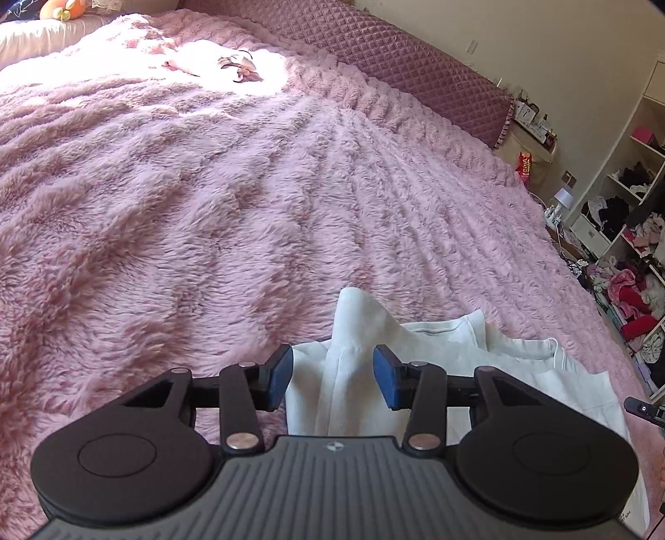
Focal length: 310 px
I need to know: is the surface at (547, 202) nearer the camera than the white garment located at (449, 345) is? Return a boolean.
False

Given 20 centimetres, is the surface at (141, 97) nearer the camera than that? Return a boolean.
False

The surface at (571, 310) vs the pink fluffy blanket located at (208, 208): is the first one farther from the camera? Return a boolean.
True

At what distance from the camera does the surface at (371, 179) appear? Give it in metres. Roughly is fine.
0.50 metres

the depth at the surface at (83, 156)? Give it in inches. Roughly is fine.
9 inches

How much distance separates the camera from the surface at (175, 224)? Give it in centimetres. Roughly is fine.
22 centimetres

